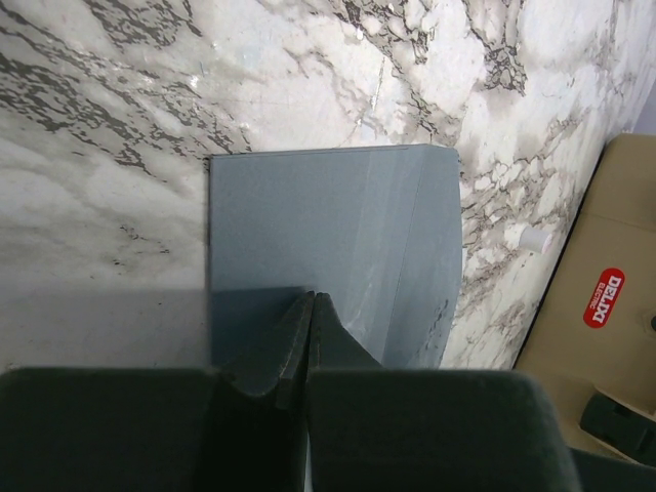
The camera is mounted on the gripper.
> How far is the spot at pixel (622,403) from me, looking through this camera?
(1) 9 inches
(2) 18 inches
(2)
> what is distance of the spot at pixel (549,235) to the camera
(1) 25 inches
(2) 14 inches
(2)
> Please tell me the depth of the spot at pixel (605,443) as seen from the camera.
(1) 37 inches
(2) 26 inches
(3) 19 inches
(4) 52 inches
(3)
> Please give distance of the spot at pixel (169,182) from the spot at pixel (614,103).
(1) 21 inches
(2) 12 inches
(1)
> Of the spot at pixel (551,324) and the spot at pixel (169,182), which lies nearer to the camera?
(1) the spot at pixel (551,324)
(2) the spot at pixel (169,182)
(2)
